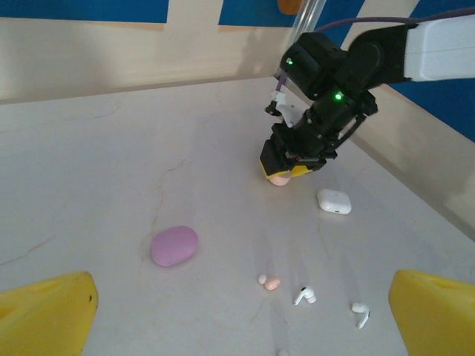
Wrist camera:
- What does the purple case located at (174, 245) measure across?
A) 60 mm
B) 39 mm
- A) 60 mm
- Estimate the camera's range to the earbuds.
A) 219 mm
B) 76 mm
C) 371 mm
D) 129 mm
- C) 371 mm
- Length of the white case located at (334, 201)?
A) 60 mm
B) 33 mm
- A) 60 mm
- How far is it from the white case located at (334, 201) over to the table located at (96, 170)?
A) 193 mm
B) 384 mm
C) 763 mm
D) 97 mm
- B) 384 mm
